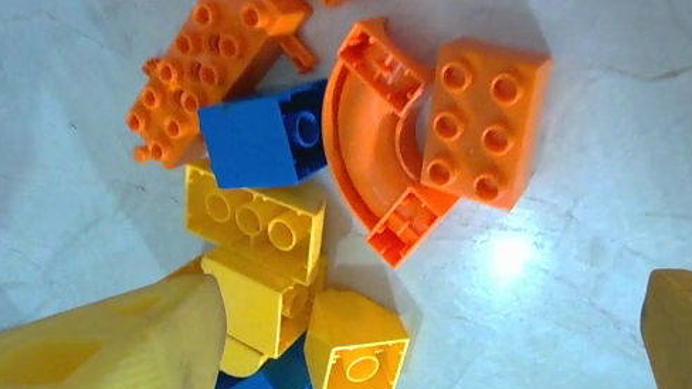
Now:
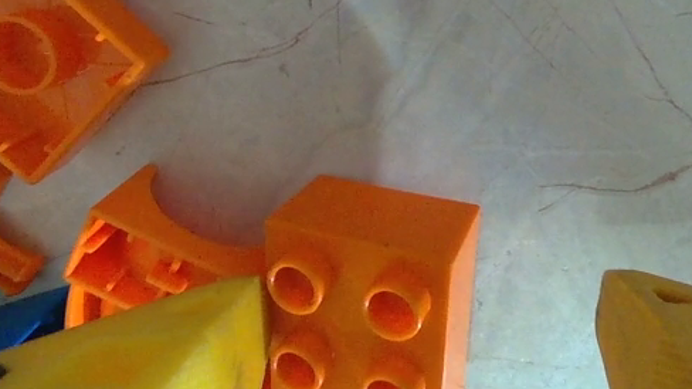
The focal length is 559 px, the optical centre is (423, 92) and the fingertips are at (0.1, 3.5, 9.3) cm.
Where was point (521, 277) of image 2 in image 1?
[570, 124]
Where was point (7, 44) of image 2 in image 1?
out of view
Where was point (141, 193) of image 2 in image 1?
[378, 24]
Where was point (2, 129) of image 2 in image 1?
out of view
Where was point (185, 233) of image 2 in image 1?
[396, 45]
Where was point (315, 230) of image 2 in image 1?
[466, 51]
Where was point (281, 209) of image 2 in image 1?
[447, 43]
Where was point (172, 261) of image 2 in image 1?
[386, 58]
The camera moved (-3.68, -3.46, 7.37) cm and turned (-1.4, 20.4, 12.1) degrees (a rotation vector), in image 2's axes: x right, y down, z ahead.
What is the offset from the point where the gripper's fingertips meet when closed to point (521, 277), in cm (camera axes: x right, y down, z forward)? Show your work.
In image 1: (570, 124)
Lens distortion: small
Corrected for the turn = (570, 124) rotated by (1.4, -20.4, -12.1) degrees = (371, 100)
Disparity in y = 100 − 277 = -177 px
Pixels from centre = 100 − 92 = 8 px
Depth = (focal length × move down − pixels from centre × move ahead) ÷ disparity = (559 × (-3.46) − 8 × 7.37) ÷ (-177) = (-1934.14 − 58.96) ÷ (-177) = -1993.1 ÷ (-177) = 11.3 cm
Right of the camera = (x − centre x) × depth ÷ focal length = (521 − 423) × 11.3 ÷ 559 = 2.0 cm
Down from the camera = (y − centre y) × depth ÷ focal length = (277 − 92) × 11.3 ÷ 559 = 3.7 cm
Offset = (right, down, depth) − fingertips = (2.0, 3.7, 11.3) − (0.1, 3.5, 9.3) = (1.9, 0.2, 2.0) cm
Between the fingers? no
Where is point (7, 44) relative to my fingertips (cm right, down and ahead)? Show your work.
In image 1: out of view, so can't triangulate
Estimated depth ≈ 8.9 cm
Right of the camera = (x − centre x) × depth ÷ focal length = (7 − 423) × 8.9 ÷ 559 = -6.6 cm
Down from the camera = (y − centre y) × depth ÷ focal length = (44 − 92) × 8.9 ÷ 559 = -0.8 cm
Offset = (right, down, depth) − fingertips = (-6.6, -0.8, 8.9) − (0.1, 3.5, 9.3) = (-6.7, -4.3, -0.4) cm
Between the fingers? no
